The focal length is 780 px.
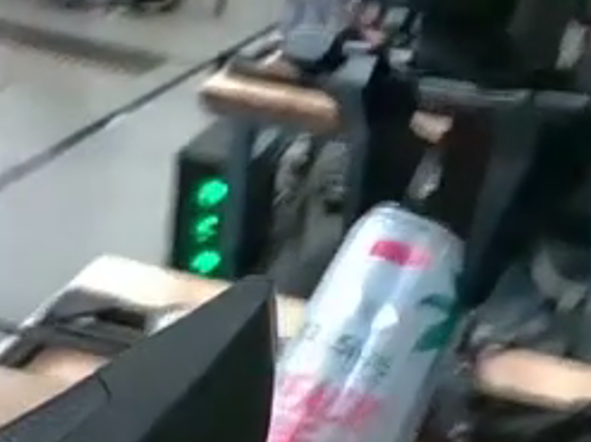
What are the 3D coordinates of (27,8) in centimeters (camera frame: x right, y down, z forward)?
(-179.4, -145.3, 547.7)

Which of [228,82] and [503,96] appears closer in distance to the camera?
[503,96]

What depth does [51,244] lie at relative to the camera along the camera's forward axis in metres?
2.746

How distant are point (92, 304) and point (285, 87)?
3.607ft

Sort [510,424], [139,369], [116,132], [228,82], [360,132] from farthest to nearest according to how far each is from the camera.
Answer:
[116,132] > [228,82] > [510,424] > [360,132] > [139,369]

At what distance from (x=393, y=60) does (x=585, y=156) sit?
0.312 ft

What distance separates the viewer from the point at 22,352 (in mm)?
787

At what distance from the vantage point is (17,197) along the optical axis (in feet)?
10.036

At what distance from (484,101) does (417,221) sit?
0.055 meters

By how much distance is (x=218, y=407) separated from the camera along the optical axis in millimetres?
83

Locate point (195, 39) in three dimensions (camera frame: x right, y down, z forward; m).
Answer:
(-0.670, -1.250, 5.397)

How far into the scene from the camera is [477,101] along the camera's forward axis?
301 millimetres

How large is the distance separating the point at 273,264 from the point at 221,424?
7.997 feet

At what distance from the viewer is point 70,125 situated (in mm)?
3733

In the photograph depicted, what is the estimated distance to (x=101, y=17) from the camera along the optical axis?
5500mm

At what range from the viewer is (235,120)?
180.2cm

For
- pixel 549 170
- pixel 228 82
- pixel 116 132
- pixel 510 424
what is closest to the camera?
pixel 549 170

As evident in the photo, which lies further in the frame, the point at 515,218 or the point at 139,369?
the point at 515,218

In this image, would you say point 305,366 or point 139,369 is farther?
point 305,366

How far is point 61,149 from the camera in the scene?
3.515m

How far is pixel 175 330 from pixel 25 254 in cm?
273.0

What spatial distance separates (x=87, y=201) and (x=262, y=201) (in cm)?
106.2

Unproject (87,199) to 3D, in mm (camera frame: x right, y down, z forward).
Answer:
(-783, -88, 3111)
